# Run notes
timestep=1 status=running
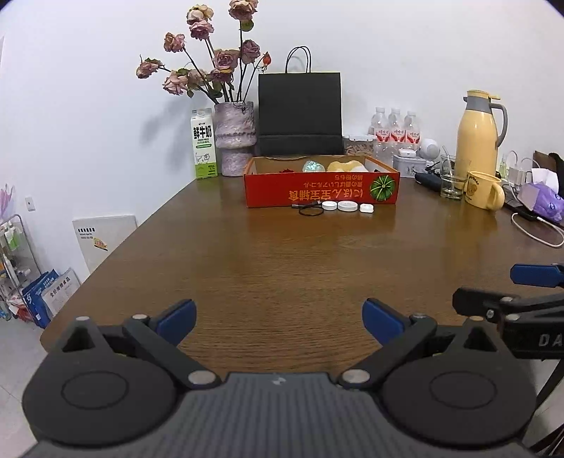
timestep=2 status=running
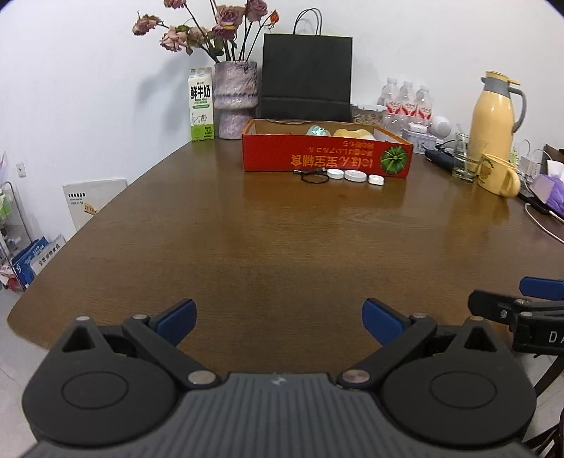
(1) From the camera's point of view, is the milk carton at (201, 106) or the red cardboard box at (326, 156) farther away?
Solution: milk carton
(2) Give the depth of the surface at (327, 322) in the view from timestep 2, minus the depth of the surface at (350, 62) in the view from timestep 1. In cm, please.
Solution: -54.6
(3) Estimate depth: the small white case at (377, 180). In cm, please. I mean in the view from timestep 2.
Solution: 43.9
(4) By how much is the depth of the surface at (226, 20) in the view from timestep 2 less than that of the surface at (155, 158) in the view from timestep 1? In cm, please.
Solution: 43.5
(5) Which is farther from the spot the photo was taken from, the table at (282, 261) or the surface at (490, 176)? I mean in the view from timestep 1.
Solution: surface at (490, 176)
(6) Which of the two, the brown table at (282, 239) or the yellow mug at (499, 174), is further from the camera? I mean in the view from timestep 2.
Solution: yellow mug
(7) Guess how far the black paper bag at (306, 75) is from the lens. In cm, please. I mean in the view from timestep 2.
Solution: 63.8
